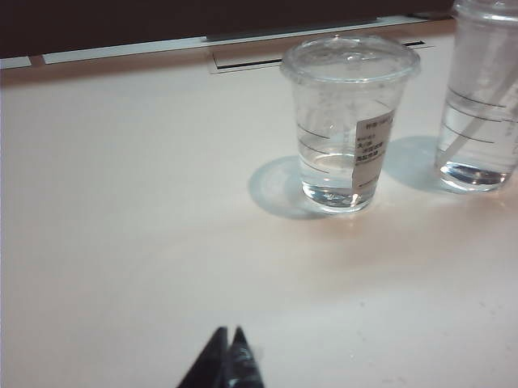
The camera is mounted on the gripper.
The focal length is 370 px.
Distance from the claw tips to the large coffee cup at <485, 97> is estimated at 0.273 m.
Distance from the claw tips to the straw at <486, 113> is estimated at 0.277 m.
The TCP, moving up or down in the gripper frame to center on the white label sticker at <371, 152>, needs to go 0.025 m down.
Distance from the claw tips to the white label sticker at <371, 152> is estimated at 0.209 m.
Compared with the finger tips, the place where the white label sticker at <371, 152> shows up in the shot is higher.
